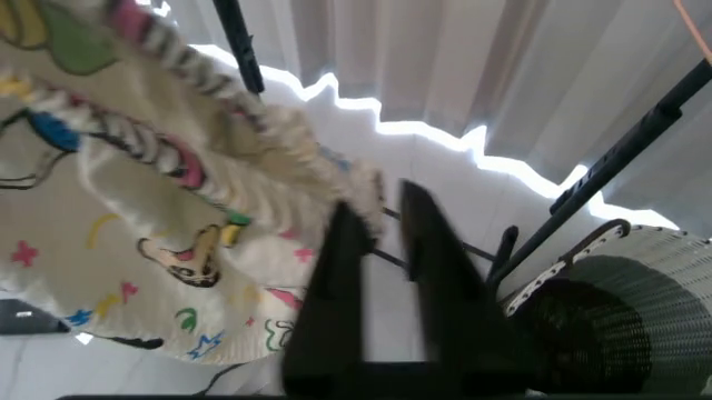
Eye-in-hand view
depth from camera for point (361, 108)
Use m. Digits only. 1.375
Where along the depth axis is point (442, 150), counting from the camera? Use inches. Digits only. 50.3
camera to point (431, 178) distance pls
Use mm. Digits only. 1231
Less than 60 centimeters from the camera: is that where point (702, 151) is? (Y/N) N
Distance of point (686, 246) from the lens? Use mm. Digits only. 649
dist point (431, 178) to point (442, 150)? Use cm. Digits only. 12.3
